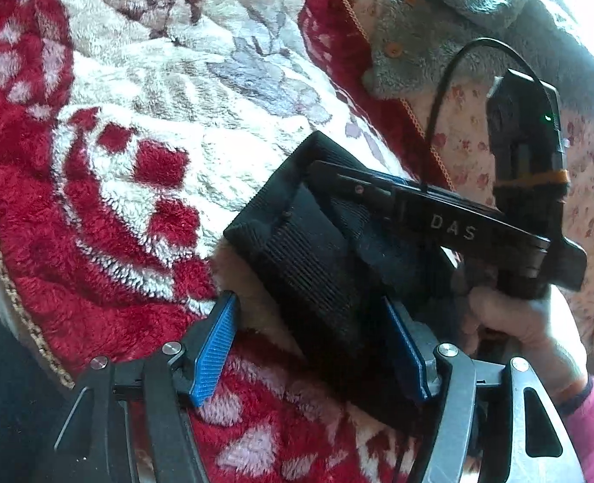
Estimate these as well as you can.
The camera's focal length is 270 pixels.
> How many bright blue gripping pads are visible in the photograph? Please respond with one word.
Two
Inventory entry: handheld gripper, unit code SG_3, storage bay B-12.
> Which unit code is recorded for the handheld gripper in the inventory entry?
The recorded unit code is SG_3.
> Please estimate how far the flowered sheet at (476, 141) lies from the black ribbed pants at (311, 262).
About 0.435m.
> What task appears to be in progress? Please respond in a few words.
Folding a black fabric item
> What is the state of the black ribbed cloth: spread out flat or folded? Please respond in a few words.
Folded over
